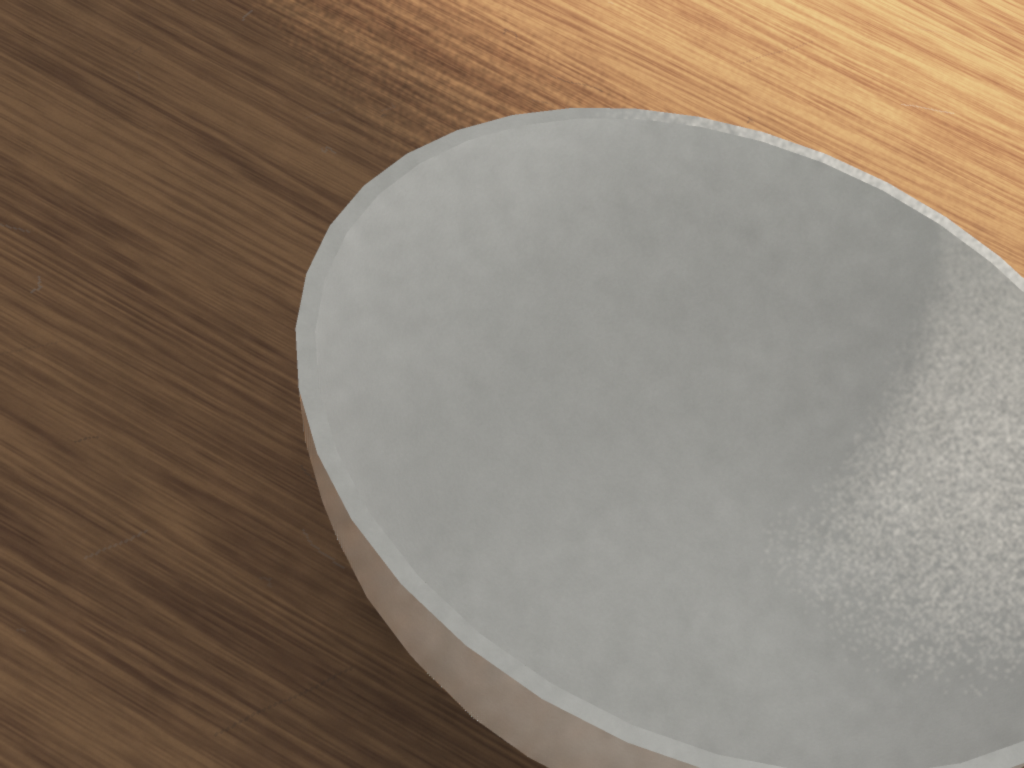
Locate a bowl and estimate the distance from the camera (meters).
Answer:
[677, 446], 0.358 meters

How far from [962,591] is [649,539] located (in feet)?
0.18

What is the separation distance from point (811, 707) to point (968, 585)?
36 millimetres

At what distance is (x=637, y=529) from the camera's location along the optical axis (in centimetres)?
34.2

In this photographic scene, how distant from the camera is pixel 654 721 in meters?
0.31

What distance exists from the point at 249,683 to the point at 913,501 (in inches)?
5.00

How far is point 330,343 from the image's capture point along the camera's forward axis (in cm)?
30.2

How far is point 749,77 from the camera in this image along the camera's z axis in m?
0.46

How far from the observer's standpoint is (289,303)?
36.6 cm

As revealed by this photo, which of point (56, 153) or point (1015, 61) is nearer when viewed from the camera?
point (56, 153)

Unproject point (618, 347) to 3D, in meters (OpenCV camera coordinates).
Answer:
(0.020, -0.007, 0.359)

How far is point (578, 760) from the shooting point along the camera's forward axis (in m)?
0.26

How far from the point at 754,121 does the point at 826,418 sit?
11.3 centimetres

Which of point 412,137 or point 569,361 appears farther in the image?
point 412,137

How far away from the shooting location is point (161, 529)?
32.0 centimetres

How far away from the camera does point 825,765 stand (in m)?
0.31

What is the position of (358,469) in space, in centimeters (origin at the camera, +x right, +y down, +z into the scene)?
(-2.5, 1.4, 30.9)

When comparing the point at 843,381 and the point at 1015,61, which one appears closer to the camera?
the point at 843,381
